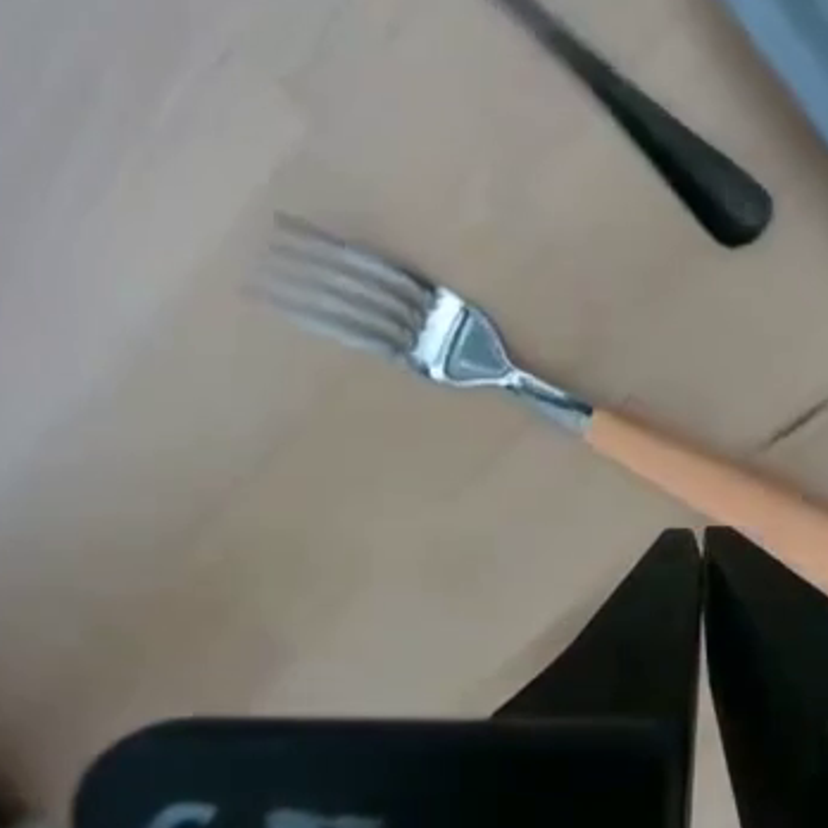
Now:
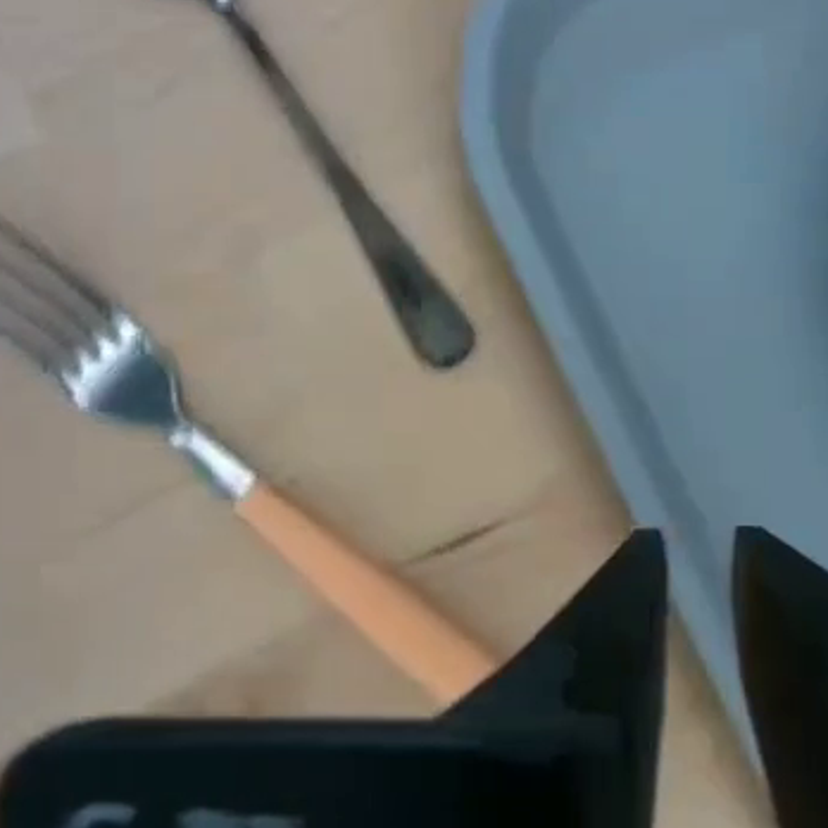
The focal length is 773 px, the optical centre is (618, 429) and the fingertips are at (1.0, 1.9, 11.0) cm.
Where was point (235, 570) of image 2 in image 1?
[597, 493]
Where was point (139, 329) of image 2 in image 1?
[457, 296]
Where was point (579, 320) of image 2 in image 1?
out of view
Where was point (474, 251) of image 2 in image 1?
[756, 107]
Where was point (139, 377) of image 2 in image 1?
[465, 336]
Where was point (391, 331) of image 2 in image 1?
[683, 222]
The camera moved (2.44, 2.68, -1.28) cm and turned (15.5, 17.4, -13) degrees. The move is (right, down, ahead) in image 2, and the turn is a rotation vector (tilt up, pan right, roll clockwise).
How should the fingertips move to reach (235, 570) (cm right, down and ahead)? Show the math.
Same point in image 1: (597, 493)
Lens distortion: small
Without the rotation = (597, 493) rotated by (-15.5, -17.4, 13) degrees = (302, 688)
Disparity in y = 688 - 570 = 118 px
Pixels from centre = 688 - 429 = 259 px
Depth = (focal length * move down - pixels from centre * move ahead) / disparity = (773 * 2.68 - 259 * (-1.28)) / 118 = (2071.64 - (-331.52)) / 118 = 2403.16 / 118 = 20.4 cm
Right of the camera = (x - centre x) * depth / focal length = (235 - 618) * 20.4 / 773 = -10.1 cm
Down from the camera = (y - centre y) * depth / focal length = (570 - 429) * 20.4 / 773 = 3.7 cm
Offset = (right, down, depth) - fingertips = (-10.1, 3.7, 20.4) - (1.0, 1.9, 11.0) = (-11.1, 1.8, 9.4) cm
Between the fingers? no
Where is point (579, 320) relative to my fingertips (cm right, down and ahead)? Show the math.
Same point in image 1: out of view, so can't triangulate
Depth ≈ 21.2 cm
Right of the camera = (x - centre x) * depth / focal length = (579 - 618) * 21.2 / 773 = -1.1 cm
Down from the camera = (y - centre y) * depth / focal length = (320 - 429) * 21.2 / 773 = -3.0 cm
Offset = (right, down, depth) - fingertips = (-1.1, -3.0, 21.2) - (1.0, 1.9, 11.0) = (-2.1, -4.9, 10.2) cm
Between the fingers? no
